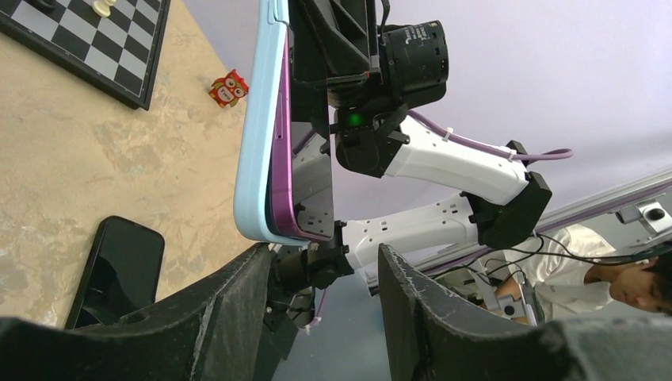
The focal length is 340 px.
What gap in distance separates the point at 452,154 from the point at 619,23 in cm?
50.6

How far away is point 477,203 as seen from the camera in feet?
1.558

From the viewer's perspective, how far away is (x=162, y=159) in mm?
486

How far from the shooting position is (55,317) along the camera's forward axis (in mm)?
306

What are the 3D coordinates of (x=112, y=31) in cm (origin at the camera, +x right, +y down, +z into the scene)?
(-32.4, -22.9, 47.7)

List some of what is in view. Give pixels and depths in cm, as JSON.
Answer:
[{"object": "case", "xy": [258, 119], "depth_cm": 12.2}]

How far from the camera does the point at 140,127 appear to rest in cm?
47.6

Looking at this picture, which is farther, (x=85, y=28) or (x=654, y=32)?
(x=654, y=32)

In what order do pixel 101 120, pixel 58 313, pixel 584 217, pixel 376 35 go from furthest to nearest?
pixel 584 217, pixel 101 120, pixel 58 313, pixel 376 35

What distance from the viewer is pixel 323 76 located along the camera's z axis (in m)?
0.203

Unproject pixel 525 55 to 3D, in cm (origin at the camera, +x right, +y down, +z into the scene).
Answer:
(35.4, -26.5, 65.1)

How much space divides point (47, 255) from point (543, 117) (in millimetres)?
810

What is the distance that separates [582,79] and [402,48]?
21.54 inches

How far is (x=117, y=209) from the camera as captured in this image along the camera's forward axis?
1.306 ft

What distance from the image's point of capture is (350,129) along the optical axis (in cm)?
33.8

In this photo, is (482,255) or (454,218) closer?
(454,218)

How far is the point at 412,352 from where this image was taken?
7.7 cm

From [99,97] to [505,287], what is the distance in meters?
0.888
